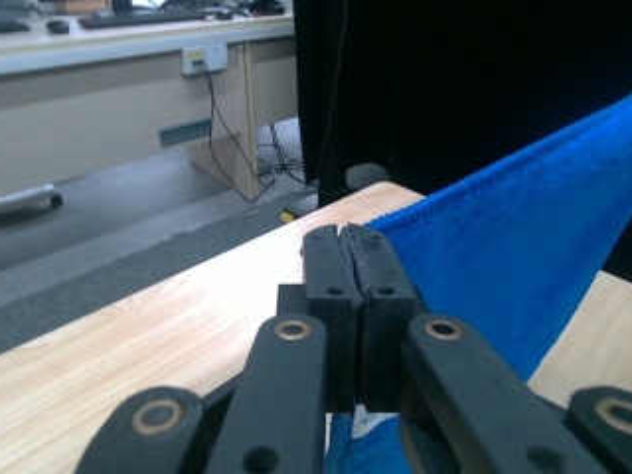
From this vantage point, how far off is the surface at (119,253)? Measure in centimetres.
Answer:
Its depth is about 154 cm.
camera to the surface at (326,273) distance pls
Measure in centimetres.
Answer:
Estimated at 9 cm.
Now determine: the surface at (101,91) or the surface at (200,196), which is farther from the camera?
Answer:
The surface at (200,196) is more distant.
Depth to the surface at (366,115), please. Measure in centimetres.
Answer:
About 169 cm.
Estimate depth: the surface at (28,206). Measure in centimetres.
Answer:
Around 179 cm.
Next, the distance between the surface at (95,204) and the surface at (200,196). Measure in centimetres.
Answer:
I'd say 45 cm.
